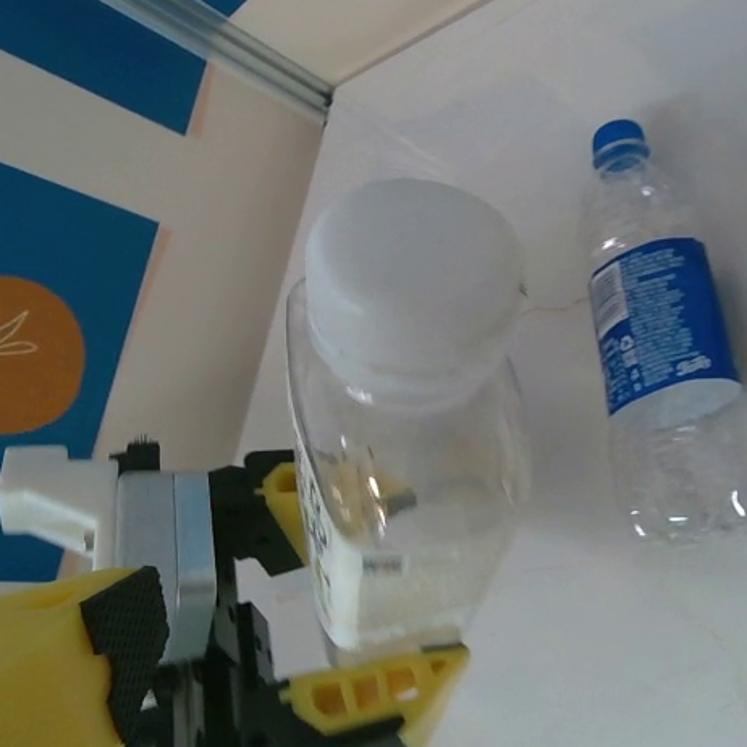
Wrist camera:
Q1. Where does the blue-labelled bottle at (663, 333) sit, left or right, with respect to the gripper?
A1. right

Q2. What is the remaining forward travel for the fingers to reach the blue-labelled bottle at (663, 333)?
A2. 19.6 cm

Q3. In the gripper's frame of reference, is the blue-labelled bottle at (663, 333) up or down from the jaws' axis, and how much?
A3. down by 4.1 cm

